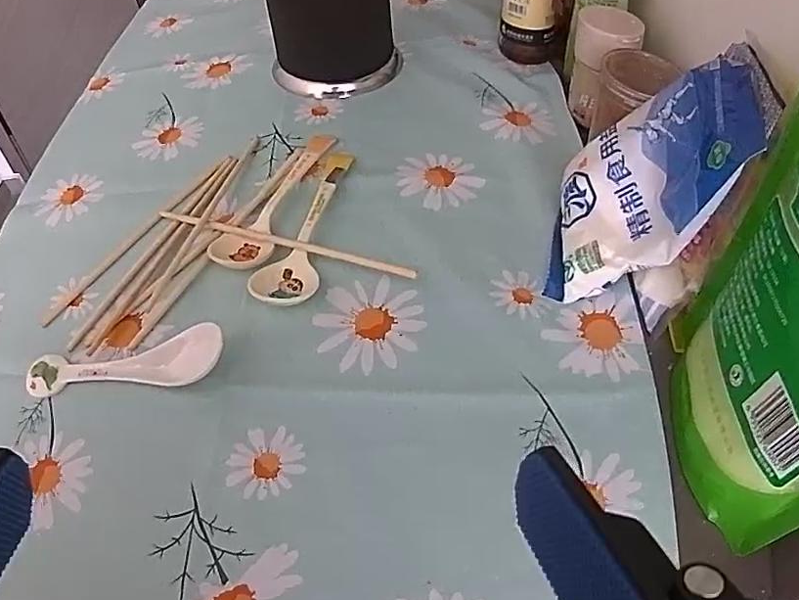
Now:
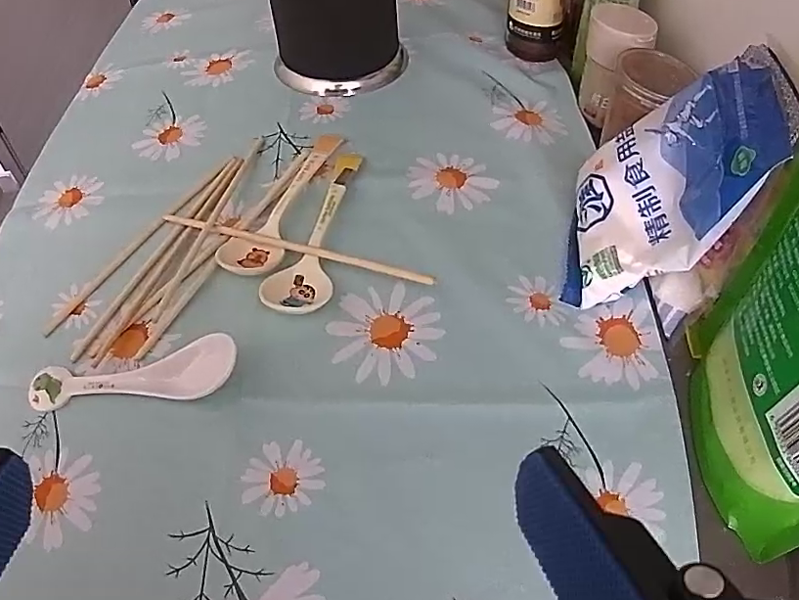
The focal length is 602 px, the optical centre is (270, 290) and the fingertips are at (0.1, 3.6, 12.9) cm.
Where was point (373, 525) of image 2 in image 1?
[352, 509]
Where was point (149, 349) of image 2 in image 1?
[141, 339]
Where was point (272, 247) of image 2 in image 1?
[262, 242]
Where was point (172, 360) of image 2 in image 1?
[163, 349]
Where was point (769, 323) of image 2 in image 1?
[744, 314]
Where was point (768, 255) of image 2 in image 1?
[744, 247]
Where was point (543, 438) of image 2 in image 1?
[526, 429]
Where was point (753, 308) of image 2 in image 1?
[730, 300]
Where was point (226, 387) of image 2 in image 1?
[213, 374]
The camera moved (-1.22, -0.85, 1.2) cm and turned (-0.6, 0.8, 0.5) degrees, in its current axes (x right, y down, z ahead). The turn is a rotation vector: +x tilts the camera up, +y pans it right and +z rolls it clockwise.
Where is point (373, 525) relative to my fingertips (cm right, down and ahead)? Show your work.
Match in image 1: (352, 509)
Lens distortion: too large to triangulate
Depth: about 27.0 cm
Right of the camera: about 4.9 cm
Down from the camera: about 11.2 cm
From the fingertips = (right, down, depth) - fingertips = (4.9, 11.2, 27.0) - (0.1, 3.6, 12.9) = (4.8, 7.6, 14.1) cm
Between the fingers? no
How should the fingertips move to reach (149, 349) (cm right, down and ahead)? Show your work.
Match in image 1: (141, 339)
Lens distortion: small
Corrected for the turn = (141, 339) rotated by (0.6, -0.8, -0.5) degrees = (133, 334)
Parallax in x = 133 - 149 = -16 px
Pixels from centre = 133 - 270 = -137 px
Depth = (focal length * move right - pixels from centre * move ahead) / parallax = (602 * (-1.22) - (-137) * 1.2) / (-16) = (-734.44 - (-164.4)) / (-16) = -570.04 / (-16) = 35.6 cm
Right of the camera: about -7.3 cm
Down from the camera: about 3.6 cm
From the fingertips = (right, down, depth) - fingertips = (-7.3, 3.6, 35.6) - (0.1, 3.6, 12.9) = (-7.4, 0.0, 22.7) cm
Between the fingers? no
